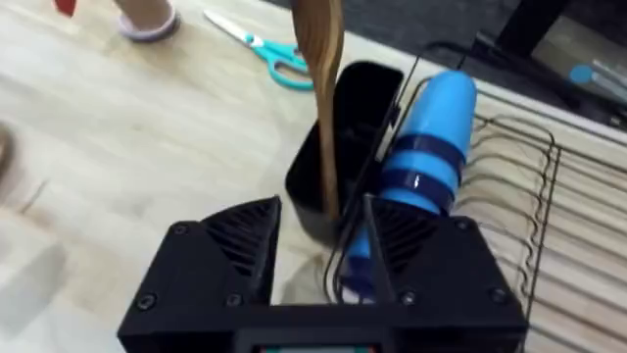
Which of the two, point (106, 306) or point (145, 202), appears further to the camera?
point (145, 202)

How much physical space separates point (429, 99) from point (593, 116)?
160.4cm

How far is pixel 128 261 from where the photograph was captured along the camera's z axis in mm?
371

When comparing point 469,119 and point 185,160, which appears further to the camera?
point 185,160

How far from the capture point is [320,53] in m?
0.26

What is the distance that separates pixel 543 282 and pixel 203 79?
0.46 meters

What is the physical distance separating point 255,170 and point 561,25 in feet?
6.04

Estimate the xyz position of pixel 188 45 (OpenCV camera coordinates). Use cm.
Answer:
(-17.8, -17.3, 49.2)

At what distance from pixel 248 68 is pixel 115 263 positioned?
282 millimetres

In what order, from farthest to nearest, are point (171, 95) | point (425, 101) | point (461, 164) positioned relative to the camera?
point (171, 95) → point (425, 101) → point (461, 164)

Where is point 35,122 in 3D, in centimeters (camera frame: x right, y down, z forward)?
(-34.3, -6.0, 43.5)

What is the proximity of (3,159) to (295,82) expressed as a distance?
0.35 metres

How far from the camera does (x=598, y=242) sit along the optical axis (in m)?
0.39

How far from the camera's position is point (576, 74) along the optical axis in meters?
1.57

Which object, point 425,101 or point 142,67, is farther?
point 142,67

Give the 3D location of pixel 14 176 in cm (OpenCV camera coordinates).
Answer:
(-34.4, 0.6, 40.6)

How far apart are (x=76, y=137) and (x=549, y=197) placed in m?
0.55

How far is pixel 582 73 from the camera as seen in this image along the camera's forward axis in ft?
5.14

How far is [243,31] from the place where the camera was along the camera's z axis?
0.49m

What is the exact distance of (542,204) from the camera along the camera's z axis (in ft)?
1.34

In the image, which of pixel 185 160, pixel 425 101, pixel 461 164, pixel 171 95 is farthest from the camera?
pixel 171 95

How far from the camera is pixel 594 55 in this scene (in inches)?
62.42

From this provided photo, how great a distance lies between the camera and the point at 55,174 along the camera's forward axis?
0.41 metres
